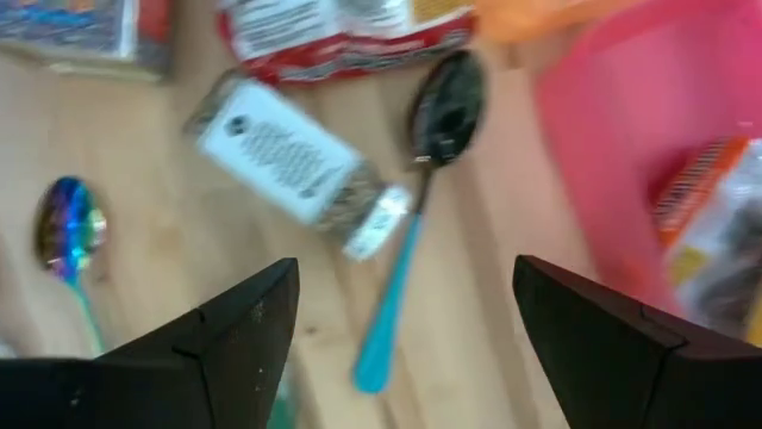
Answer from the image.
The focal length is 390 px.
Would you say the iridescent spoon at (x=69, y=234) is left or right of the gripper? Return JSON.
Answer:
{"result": "left"}
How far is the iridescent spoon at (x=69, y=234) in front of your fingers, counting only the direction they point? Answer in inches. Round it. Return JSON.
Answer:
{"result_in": 3}
